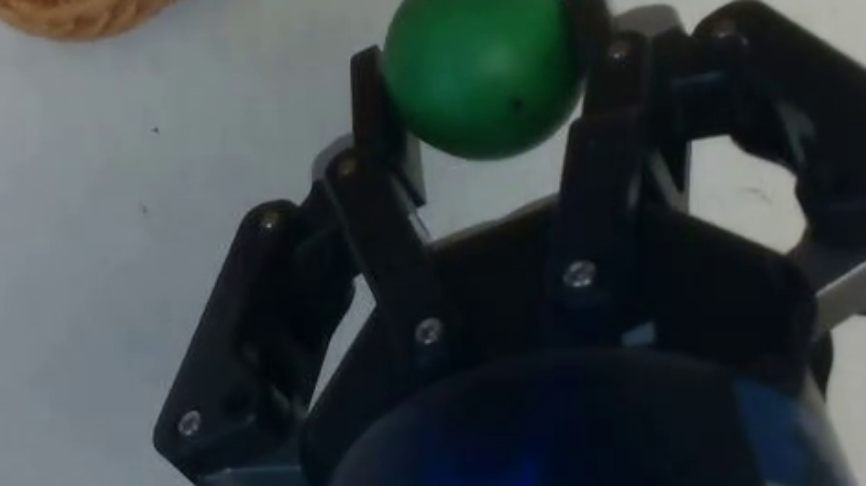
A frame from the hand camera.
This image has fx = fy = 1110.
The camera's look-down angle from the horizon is 53 degrees.
